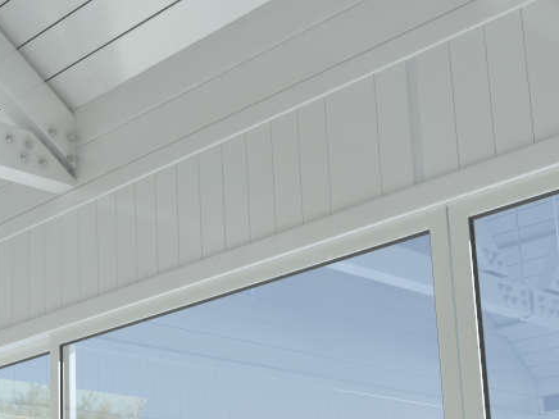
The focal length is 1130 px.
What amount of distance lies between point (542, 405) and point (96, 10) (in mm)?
2650

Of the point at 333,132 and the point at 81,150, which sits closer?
the point at 333,132

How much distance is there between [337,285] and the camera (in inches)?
164

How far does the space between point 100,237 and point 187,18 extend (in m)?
1.04

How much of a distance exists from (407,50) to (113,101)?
1.65 m

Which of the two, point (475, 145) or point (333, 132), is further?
point (333, 132)

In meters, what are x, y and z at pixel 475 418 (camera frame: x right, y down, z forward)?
(0.62, 0.66, 3.62)

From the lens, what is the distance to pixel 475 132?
3869 mm

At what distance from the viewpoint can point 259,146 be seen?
455 centimetres

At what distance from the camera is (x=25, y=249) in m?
5.54

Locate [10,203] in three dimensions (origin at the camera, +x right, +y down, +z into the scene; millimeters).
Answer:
(-1363, -40, 5702)

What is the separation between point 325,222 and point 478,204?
631 millimetres

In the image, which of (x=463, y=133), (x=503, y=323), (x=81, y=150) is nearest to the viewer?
(x=503, y=323)

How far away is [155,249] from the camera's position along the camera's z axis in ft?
15.9

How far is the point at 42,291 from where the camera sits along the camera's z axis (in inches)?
211

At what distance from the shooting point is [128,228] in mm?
5010

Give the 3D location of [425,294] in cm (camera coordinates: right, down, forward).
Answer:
(49, 29, 389)

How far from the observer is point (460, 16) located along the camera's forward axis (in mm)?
4009

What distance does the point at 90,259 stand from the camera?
516cm

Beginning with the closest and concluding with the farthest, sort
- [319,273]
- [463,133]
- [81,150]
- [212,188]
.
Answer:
[463,133]
[319,273]
[212,188]
[81,150]

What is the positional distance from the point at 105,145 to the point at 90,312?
0.78 m

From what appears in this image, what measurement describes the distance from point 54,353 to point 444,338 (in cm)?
217

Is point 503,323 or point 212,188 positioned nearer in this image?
point 503,323
